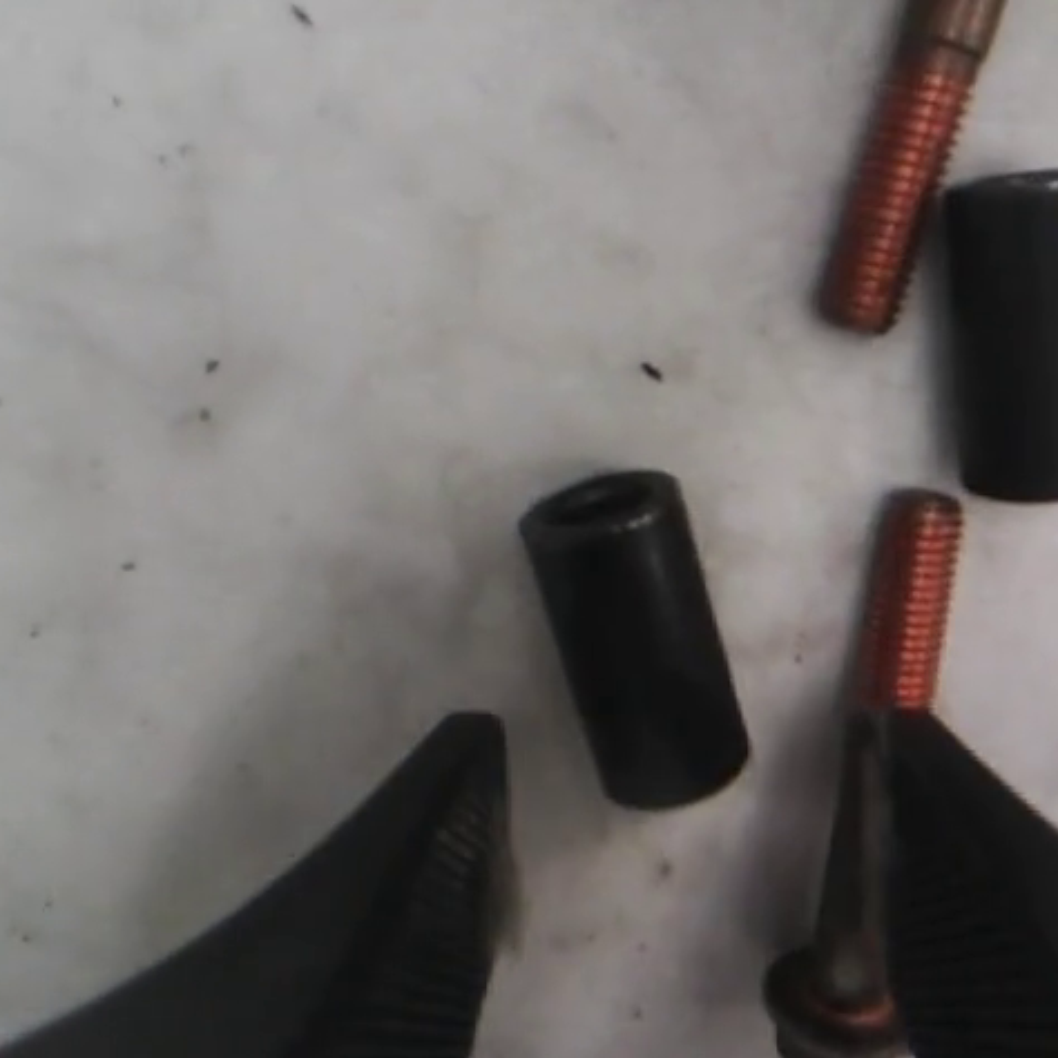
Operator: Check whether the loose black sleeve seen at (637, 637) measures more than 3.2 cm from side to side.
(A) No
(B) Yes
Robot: A
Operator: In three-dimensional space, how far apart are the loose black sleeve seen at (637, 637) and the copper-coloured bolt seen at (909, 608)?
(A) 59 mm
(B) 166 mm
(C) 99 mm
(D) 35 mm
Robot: D
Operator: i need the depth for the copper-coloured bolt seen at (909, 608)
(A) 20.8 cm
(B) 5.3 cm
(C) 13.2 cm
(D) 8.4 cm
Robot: C
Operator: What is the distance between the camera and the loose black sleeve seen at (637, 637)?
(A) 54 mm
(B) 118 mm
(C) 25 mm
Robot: B
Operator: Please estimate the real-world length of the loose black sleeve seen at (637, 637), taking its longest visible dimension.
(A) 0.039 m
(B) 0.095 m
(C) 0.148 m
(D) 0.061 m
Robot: A
